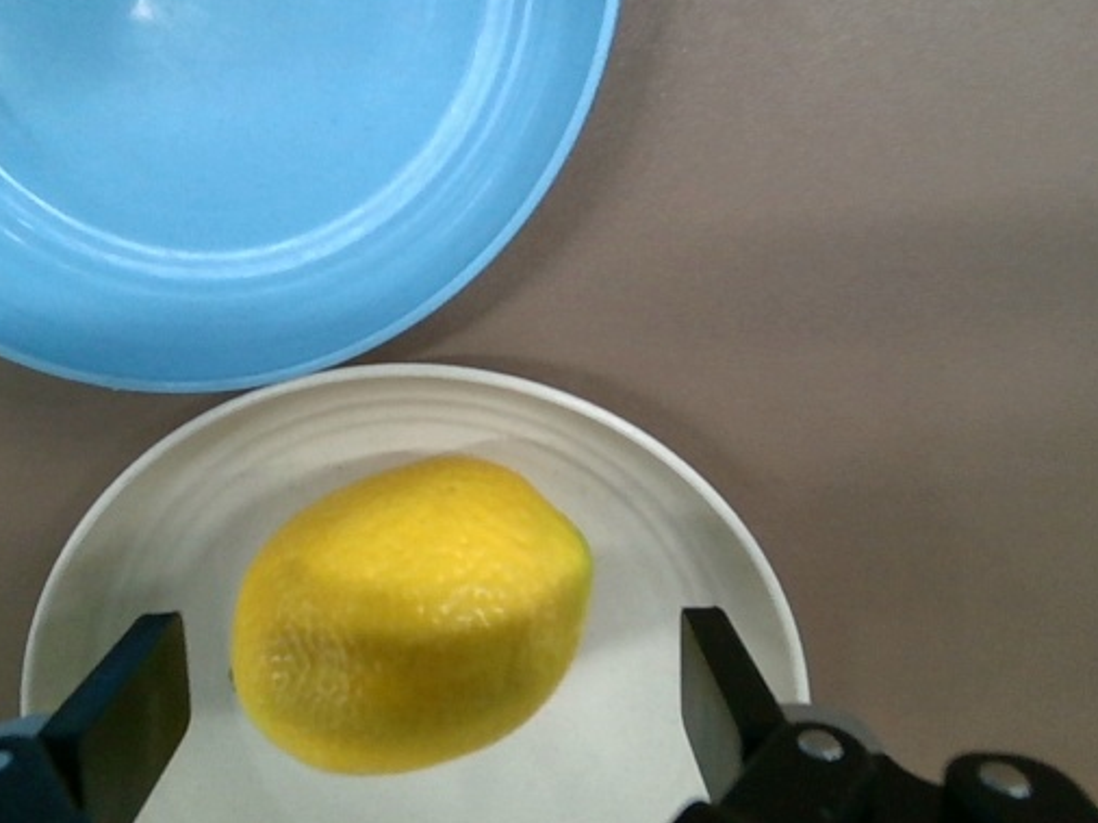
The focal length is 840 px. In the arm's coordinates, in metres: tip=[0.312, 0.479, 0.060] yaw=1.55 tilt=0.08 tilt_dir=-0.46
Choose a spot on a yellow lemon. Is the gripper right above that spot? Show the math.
Yellow lemon: pixel (409, 615)
Where the gripper would land: (437, 614)
Offset right in the image ≈ -0.006 m
Offset up in the image ≈ 0.000 m
Image right, in the arm's axes = (cos(yaw), sin(yaw)) = (cos(1.55), sin(1.55)) = (0.021, 1.000)
Image up, in the arm's axes = (-sin(yaw), cos(yaw)) = (-1.000, 0.021)
Move = offset right × image right + offset up × image up = -0.006 × (0.021, 1.000) + 0.000 × (-1.000, 0.021) = (0.000, -0.006) m
New position = tip + move = (0.312, 0.479) + (0.000, -0.006) = (0.312, 0.473) m
Distance to move = √(0.000² + (-0.006)²) = 0.006 m
Lined up (within 0.02 m)? 0.006 < 0.02, so yes
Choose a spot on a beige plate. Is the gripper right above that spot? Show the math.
Beige plate: pixel (662, 487)
Where the gripper would land: (437, 614)
Offset right in the image ≈ 0.052 m
Offset up in the image ≈ 0.010 m
Image right, in the arm's axes = (cos(yaw), sin(yaw)) = (cos(1.55), sin(1.55)) = (0.021, 1.000)
Image up, in the arm's axes = (-sin(yaw), cos(yaw)) = (-1.000, 0.021)
Move = offset right × image right + offset up × image up = 0.052 × (0.021, 1.000) + 0.010 × (-1.000, 0.021) = (-0.009, 0.052) m
New position = tip + move = (0.312, 0.479) + (-0.009, 0.052) = (0.303, 0.531) m
Distance to move = √((-0.009)² + 0.052²) = 0.053 m
Lined up (within 0.02 m)? 0.053 ≥ 0.02, so no
